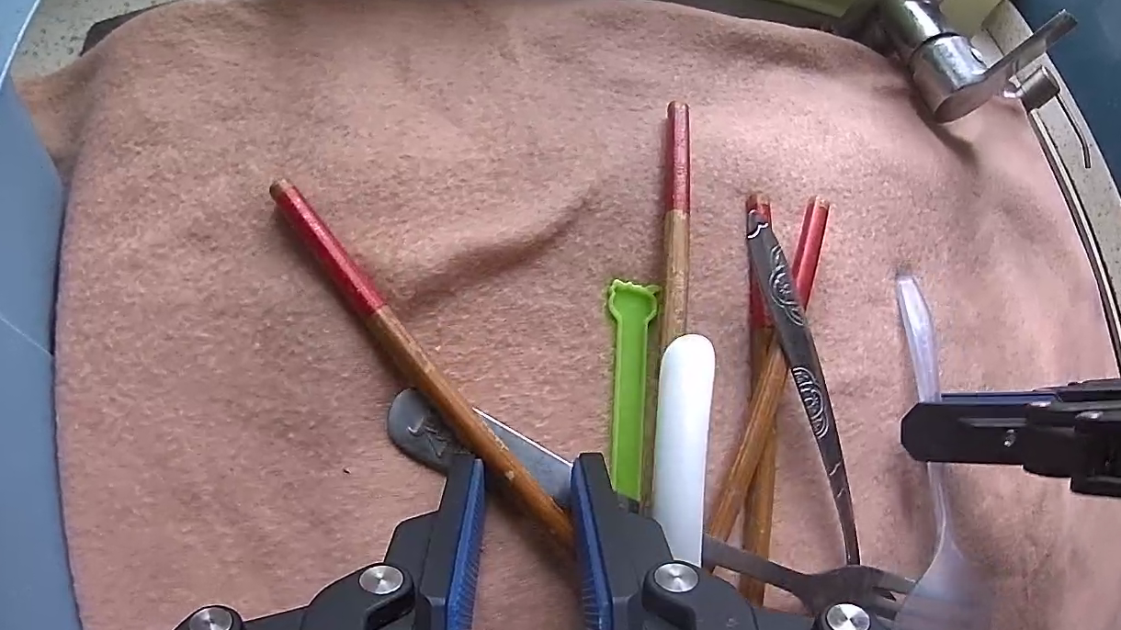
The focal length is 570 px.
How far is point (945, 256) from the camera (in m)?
0.191
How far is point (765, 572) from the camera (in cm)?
12.9
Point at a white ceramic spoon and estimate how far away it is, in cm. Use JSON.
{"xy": [684, 412], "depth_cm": 11.8}
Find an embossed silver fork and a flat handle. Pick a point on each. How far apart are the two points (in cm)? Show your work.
Embossed silver fork: pixel (800, 376), depth ≈ 14.1 cm
Flat handle: pixel (627, 376), depth ≈ 14.3 cm
Offset across the image ≈ 4.9 cm
Depth offset = 14.3 - 14.1 = 0.2 cm
Straight-line distance = sqrt(offset across the image^2 + depth offset^2) = sqrt(4.9^2 + 0.2^2) = 4.9 cm
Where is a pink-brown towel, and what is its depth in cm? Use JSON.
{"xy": [354, 157], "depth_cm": 14.8}
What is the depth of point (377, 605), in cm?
7.4
